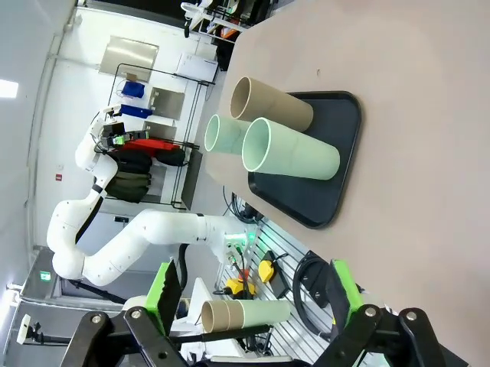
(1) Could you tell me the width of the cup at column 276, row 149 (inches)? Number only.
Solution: 2.8
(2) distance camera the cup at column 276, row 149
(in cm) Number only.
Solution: 39.8
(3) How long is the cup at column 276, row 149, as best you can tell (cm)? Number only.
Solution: 16.9
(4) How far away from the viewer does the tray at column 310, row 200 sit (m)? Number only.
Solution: 0.535
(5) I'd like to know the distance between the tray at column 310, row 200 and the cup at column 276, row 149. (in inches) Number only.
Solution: 7.0
